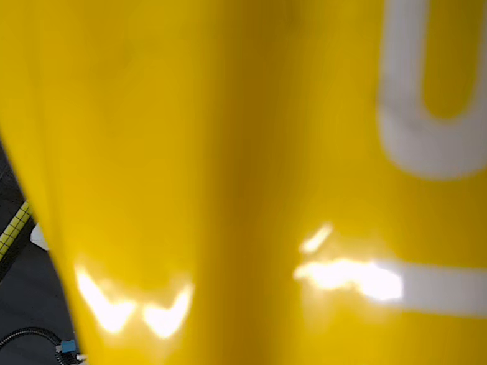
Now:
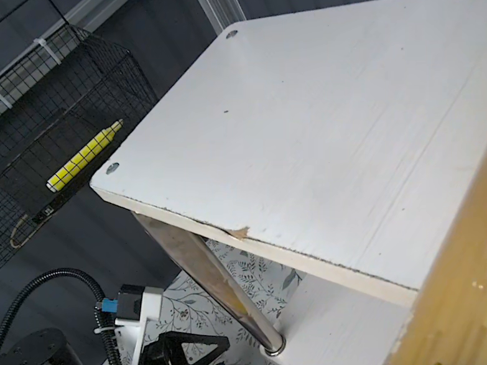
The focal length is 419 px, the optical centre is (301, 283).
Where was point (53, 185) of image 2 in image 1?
out of view
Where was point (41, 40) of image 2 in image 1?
out of view
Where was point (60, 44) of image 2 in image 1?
out of view
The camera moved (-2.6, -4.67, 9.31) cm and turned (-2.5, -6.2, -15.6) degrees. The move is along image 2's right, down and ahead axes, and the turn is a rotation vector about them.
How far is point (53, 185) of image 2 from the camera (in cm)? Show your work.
In image 1: out of view, so can't triangulate
Depth: about 52.4 cm
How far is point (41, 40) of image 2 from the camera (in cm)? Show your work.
In image 1: out of view, so can't triangulate
Depth: about 57.2 cm
